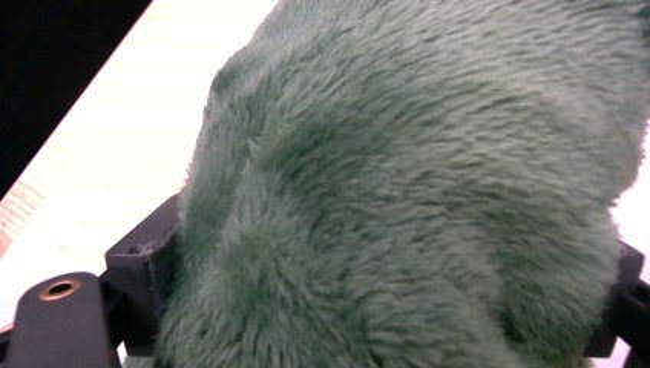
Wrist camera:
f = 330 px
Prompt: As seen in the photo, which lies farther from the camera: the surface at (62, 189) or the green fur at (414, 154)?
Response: surface at (62, 189)

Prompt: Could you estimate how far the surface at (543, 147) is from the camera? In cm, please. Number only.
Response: 5.2

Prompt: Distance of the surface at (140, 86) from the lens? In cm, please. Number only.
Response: 27.2

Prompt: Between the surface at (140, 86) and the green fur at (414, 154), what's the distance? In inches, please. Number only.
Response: 11.2

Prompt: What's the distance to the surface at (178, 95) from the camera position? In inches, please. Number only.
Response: 9.9

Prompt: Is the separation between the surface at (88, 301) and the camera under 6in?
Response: yes

